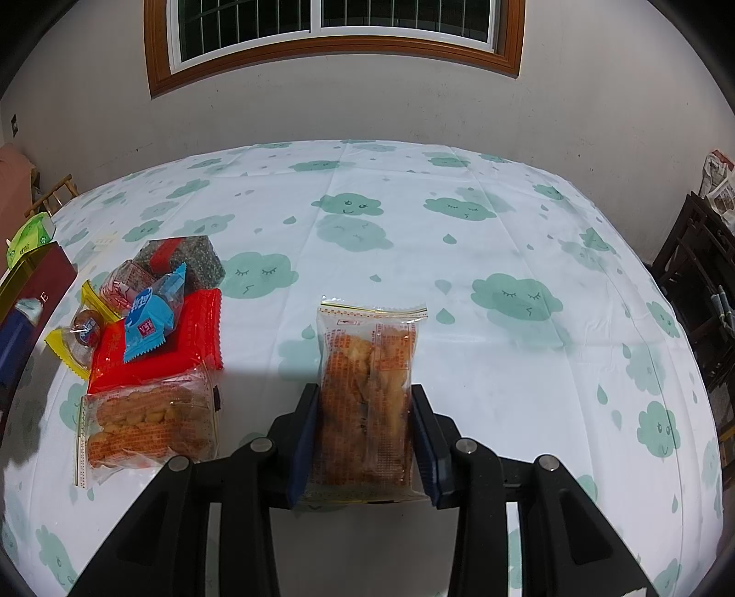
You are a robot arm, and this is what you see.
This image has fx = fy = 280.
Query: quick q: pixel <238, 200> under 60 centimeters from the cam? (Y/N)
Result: Y
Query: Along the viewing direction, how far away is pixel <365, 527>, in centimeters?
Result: approximately 9.1 centimeters
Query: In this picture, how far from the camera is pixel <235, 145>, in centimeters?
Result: approximately 94.8 centimeters
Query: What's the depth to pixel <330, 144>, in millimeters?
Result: approximately 394 millimeters
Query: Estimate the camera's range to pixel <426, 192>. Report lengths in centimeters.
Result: approximately 27.3 centimeters
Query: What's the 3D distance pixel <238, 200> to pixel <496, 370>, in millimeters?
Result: approximately 284 millimeters
